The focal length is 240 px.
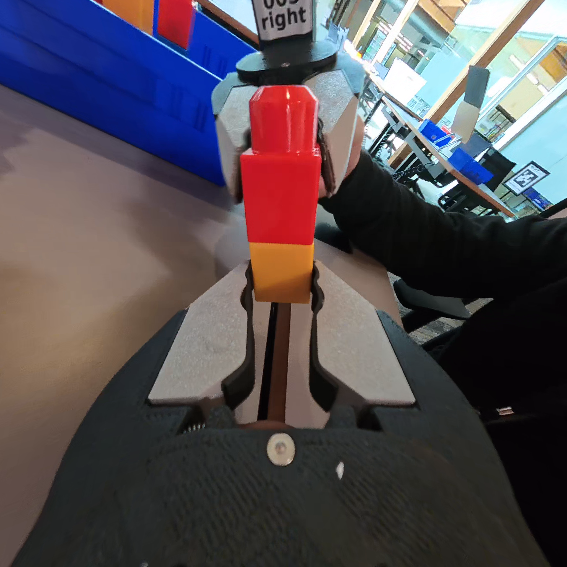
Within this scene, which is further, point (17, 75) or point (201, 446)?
point (17, 75)

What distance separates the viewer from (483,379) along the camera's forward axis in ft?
1.068

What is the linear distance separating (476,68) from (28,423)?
2.783 m

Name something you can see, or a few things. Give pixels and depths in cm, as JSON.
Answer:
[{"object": "orange block", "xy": [280, 270], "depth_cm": 11.8}, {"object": "blue bin", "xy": [107, 76], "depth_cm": 20.9}, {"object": "red block", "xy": [280, 196], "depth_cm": 9.5}, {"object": "dark sleeve", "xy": [429, 245], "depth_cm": 32.3}]

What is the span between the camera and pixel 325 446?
0.050 m

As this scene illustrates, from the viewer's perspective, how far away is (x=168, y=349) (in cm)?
7.7

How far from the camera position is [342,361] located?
0.241 ft

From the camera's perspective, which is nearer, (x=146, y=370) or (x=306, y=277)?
(x=146, y=370)

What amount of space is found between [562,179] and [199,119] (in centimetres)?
484.5

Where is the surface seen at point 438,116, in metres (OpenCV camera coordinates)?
(2.259, -2.427, 3.463)

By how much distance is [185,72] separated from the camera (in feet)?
0.658

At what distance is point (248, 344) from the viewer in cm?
7.9

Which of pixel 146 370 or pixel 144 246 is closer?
pixel 146 370

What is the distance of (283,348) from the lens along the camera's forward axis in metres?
0.201

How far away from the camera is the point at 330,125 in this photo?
113 millimetres

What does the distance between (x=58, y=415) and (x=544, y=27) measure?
6.167 m

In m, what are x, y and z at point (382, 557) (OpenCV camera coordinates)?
(0.016, 0.043, 0.037)

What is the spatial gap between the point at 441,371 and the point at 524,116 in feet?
18.463
